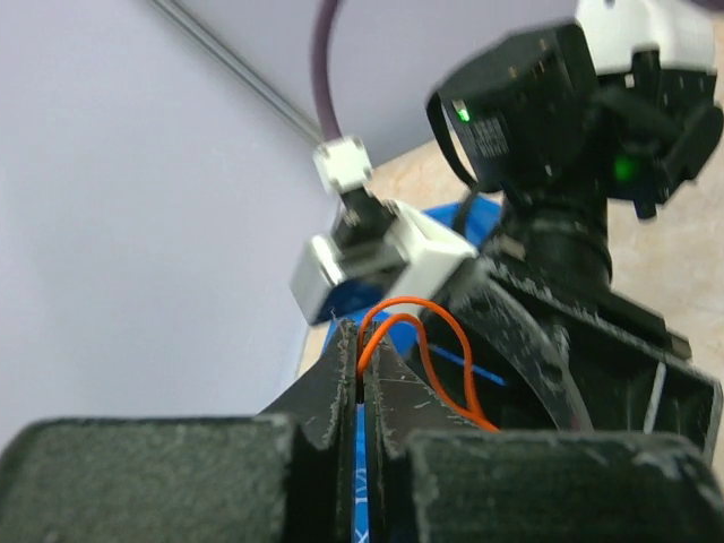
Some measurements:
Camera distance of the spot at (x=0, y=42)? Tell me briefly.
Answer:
Looks like 25.8 inches.
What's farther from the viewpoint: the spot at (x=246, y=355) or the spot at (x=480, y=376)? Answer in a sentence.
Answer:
The spot at (x=246, y=355) is the farther one.
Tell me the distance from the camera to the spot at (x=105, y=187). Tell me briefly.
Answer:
Close to 28.3 inches.
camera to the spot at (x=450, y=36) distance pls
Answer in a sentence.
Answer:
It's 32.1 inches away.
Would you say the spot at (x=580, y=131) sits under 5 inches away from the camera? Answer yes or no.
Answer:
no
